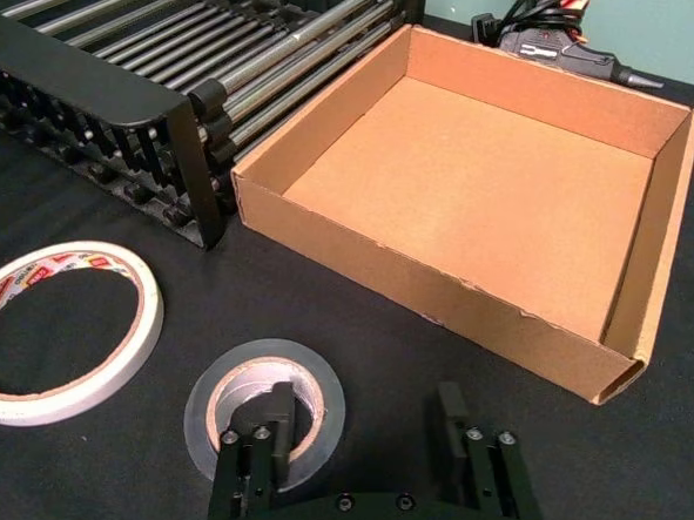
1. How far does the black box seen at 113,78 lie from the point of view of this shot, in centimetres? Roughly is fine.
about 20 cm
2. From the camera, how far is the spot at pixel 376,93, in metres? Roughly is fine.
about 0.34 m
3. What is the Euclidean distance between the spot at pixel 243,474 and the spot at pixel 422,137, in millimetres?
about 244 mm
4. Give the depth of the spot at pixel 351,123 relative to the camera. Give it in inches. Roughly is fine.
about 13 in
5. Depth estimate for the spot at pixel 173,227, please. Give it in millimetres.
about 258 mm
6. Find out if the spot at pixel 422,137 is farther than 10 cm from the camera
yep
